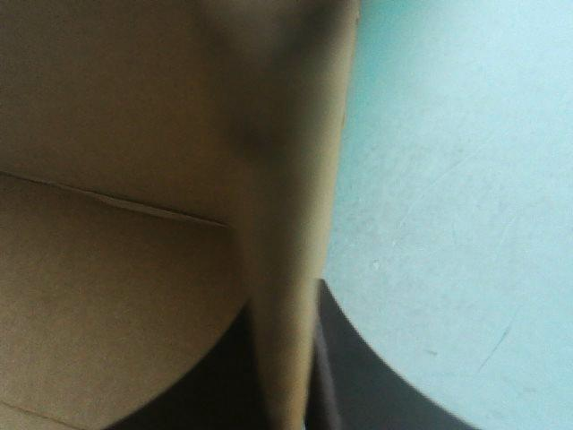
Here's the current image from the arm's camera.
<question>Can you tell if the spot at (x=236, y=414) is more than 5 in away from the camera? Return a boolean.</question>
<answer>false</answer>
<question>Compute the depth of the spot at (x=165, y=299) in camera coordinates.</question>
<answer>7.6 in</answer>
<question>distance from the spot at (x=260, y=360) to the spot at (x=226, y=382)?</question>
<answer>0.4 in</answer>
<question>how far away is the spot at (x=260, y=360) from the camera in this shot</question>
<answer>3.2 in</answer>
